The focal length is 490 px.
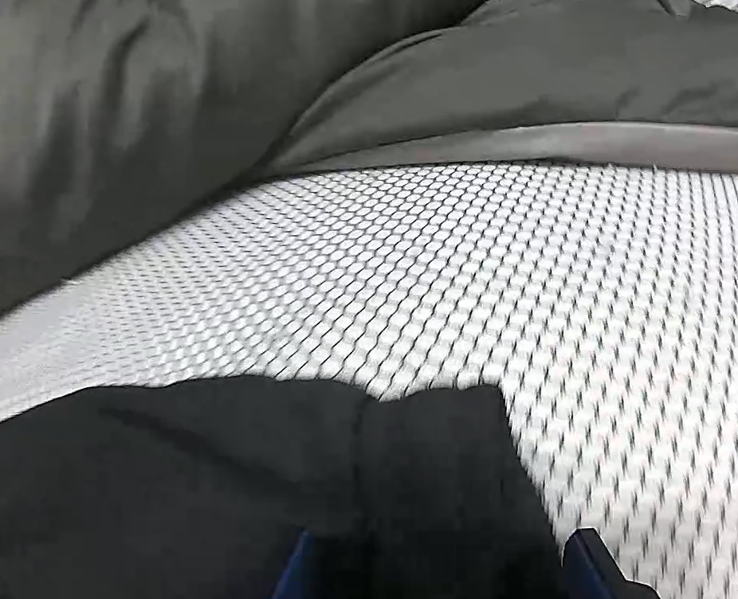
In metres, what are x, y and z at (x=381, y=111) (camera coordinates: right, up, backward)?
(0.005, 0.136, -0.335)

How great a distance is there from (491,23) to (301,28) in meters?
0.137

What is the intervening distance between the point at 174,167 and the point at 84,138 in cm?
7.9

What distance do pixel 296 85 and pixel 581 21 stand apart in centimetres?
21.5

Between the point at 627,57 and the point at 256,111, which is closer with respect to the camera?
the point at 627,57

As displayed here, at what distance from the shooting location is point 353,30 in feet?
1.095

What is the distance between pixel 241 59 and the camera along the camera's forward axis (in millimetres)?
316

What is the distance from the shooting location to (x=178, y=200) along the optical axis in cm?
36.5

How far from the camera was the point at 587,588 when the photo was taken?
0.082m

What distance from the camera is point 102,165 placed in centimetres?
32.8

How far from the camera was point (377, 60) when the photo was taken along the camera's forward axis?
33.4 centimetres

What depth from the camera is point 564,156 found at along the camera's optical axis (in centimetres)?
27.8

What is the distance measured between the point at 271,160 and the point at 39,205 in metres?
0.196

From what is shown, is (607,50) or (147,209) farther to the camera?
(147,209)

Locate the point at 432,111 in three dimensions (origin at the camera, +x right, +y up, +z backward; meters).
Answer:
(0.039, 0.132, -0.321)

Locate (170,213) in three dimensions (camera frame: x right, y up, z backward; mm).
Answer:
(-156, 74, -363)

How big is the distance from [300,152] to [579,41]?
0.219m

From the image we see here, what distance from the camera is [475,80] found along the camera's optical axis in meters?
0.311

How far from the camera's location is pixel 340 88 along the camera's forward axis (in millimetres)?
345

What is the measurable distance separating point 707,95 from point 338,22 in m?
0.263

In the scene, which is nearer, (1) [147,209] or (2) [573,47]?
(2) [573,47]
